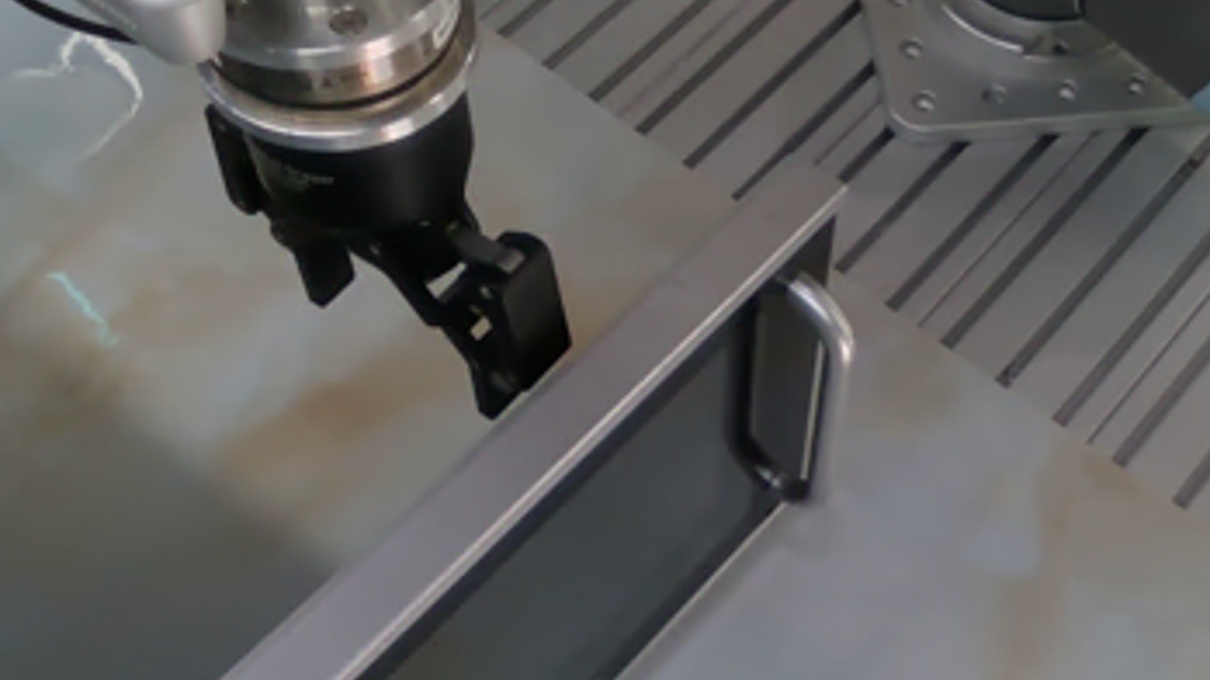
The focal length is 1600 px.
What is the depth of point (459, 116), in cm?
53.0
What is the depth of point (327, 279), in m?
0.654
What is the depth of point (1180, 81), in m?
0.910
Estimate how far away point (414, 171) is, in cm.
52.1
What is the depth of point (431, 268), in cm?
56.5
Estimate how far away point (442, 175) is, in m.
0.533
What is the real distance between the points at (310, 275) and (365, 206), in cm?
12.9
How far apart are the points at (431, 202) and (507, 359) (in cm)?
6.5
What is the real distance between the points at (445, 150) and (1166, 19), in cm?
51.3
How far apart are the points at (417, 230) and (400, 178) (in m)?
0.031
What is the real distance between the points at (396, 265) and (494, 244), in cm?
4.0
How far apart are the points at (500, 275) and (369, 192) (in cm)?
5.2
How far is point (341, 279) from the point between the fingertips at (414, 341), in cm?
4.3
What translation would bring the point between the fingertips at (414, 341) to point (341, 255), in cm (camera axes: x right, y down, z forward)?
-3.0, -3.6, 0.2
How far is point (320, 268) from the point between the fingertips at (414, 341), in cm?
4.7
